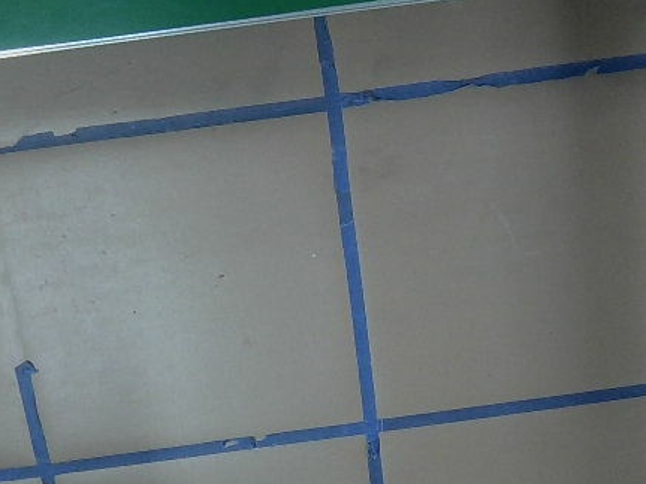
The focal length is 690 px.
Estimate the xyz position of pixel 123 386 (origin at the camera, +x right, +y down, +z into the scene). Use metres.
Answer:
(-0.147, 0.106, 0.510)

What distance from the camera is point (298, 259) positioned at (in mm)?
494

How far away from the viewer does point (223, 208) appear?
48.7 cm

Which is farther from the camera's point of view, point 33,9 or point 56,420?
point 56,420

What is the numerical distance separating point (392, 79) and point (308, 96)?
0.058 meters

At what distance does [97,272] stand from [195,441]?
14.5 centimetres

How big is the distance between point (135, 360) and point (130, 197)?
0.120 m

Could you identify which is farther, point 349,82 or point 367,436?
point 367,436

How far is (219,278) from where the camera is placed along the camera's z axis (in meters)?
0.496

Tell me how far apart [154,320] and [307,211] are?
136 mm

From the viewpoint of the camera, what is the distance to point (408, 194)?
48.7 centimetres

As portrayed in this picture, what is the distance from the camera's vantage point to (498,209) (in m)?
0.490

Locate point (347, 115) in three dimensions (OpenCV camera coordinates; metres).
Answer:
(0.017, -0.087, 0.477)

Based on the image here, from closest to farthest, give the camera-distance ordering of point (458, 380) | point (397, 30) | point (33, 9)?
point (33, 9), point (397, 30), point (458, 380)

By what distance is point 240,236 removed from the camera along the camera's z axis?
49.1cm

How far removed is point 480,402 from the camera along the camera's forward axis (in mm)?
517

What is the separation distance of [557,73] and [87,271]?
35.5 cm

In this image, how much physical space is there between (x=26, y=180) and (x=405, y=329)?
0.287 meters

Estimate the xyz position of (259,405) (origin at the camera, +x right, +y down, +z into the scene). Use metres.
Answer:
(-0.047, 0.122, 0.514)

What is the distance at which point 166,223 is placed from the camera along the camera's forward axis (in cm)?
48.8

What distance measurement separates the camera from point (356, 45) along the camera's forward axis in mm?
468

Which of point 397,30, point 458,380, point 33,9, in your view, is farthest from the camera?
point 458,380
